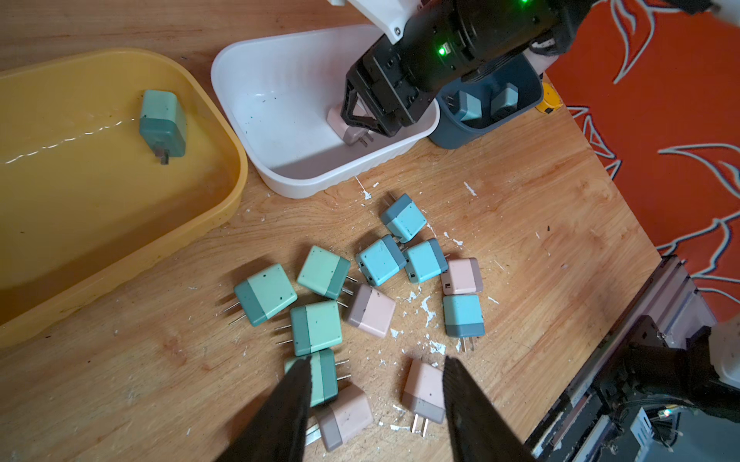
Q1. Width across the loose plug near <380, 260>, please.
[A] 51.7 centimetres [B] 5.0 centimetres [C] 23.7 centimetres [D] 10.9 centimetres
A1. B

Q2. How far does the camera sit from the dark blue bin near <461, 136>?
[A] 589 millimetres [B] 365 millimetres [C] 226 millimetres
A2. B

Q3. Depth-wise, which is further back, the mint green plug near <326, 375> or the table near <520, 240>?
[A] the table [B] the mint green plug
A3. A

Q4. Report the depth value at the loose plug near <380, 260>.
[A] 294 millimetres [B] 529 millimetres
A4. A

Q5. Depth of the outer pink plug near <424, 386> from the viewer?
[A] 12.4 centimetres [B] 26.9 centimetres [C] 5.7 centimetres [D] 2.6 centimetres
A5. B

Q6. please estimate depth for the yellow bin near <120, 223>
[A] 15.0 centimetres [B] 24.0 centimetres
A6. B

